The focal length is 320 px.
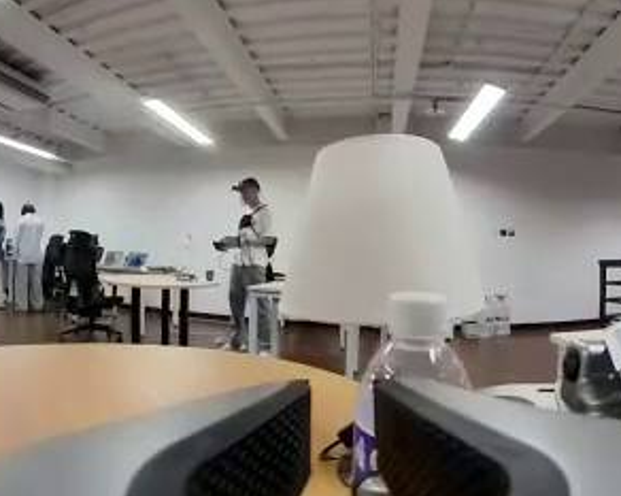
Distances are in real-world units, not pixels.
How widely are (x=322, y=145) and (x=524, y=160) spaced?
2672 millimetres

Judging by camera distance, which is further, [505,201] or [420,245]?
[505,201]

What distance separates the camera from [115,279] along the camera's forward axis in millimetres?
2276

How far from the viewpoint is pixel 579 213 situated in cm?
338.8

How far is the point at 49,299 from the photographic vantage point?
3.819m

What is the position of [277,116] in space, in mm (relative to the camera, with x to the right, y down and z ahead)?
(-407, -1568, 3616)

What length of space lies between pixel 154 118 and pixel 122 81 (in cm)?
64.2

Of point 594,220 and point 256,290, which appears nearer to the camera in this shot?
point 256,290

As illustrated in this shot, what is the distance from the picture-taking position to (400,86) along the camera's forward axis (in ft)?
8.494

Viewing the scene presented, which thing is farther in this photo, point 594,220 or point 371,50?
point 594,220

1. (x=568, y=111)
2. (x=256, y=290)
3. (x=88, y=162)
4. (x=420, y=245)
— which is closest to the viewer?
(x=420, y=245)

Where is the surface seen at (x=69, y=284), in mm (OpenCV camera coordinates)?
(-2269, 370, 2661)

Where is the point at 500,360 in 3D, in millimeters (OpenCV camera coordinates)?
(1709, 1059, 2573)

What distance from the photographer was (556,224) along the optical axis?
3459 mm

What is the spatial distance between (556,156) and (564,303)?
76.88 inches

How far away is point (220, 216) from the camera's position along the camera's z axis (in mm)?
4209

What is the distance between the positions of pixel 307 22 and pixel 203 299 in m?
3.517

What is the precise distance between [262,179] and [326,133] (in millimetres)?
1047

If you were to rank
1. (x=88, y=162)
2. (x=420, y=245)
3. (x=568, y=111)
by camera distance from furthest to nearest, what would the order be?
(x=88, y=162) > (x=568, y=111) > (x=420, y=245)

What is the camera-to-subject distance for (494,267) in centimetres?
361.0

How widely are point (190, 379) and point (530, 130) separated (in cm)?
436.2

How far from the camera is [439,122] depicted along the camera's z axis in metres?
3.735

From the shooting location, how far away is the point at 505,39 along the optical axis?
2112 mm
